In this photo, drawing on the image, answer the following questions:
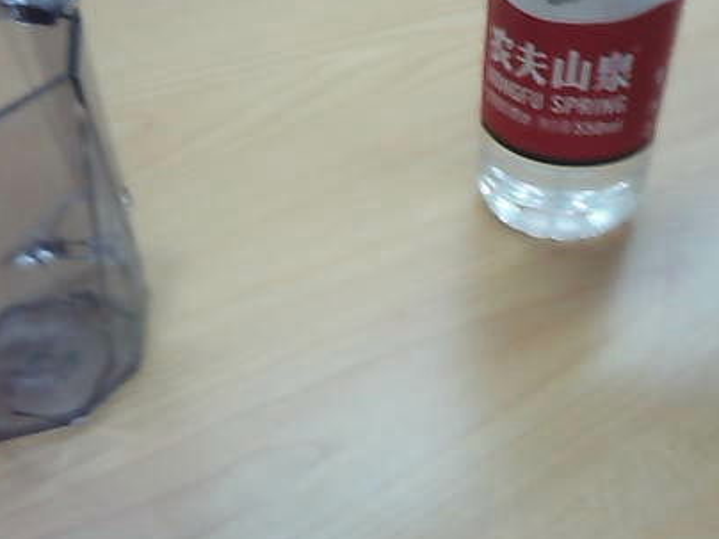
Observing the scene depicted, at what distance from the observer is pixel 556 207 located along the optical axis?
0.285 metres

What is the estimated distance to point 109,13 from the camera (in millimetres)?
460

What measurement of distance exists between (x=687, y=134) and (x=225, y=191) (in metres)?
0.200

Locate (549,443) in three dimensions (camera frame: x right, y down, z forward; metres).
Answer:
(0.054, 0.050, 0.229)

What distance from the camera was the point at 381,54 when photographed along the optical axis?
1.355 feet

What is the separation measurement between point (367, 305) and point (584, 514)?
102 millimetres

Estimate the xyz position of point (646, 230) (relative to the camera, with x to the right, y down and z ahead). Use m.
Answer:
(0.108, -0.015, 0.297)

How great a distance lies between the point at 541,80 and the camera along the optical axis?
25.1cm

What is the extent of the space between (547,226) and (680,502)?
0.114 m

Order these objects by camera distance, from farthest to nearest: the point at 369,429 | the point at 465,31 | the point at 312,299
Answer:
1. the point at 465,31
2. the point at 312,299
3. the point at 369,429

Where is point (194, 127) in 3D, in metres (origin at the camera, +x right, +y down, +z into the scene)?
(-0.073, -0.064, 0.368)

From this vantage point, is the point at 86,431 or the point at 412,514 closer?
the point at 412,514

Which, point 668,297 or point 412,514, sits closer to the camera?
point 412,514

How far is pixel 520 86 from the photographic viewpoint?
25.7cm

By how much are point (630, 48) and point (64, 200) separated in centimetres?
16.5

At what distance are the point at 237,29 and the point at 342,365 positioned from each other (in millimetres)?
250

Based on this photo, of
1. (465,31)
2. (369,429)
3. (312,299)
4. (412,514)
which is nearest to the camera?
(412,514)

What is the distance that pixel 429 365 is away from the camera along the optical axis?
0.254 meters

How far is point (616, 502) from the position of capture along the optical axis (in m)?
0.213

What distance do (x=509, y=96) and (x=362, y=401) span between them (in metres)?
0.110

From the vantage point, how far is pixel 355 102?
1.242 ft

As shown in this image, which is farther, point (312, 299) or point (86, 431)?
point (312, 299)

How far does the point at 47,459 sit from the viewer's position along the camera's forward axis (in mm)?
238
